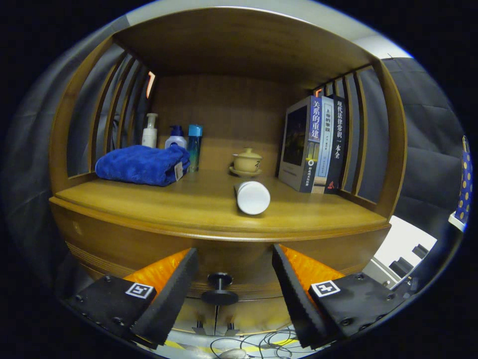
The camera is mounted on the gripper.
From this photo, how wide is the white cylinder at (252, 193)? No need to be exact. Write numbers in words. Four centimetres
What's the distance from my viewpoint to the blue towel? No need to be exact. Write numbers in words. Twenty-six centimetres
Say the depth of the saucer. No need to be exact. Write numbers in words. Forty-six centimetres
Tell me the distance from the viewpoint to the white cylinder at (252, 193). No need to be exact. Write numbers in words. Eighteen centimetres
